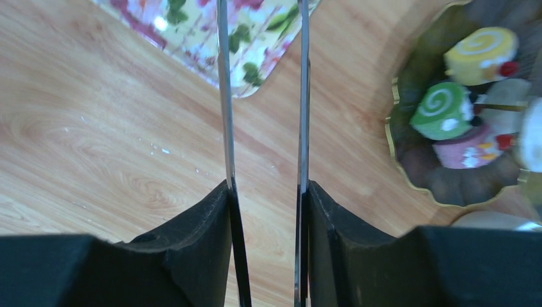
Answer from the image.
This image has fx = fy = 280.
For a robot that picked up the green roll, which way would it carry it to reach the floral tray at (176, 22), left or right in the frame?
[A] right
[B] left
[B]
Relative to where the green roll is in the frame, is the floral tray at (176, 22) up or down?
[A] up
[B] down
[A]
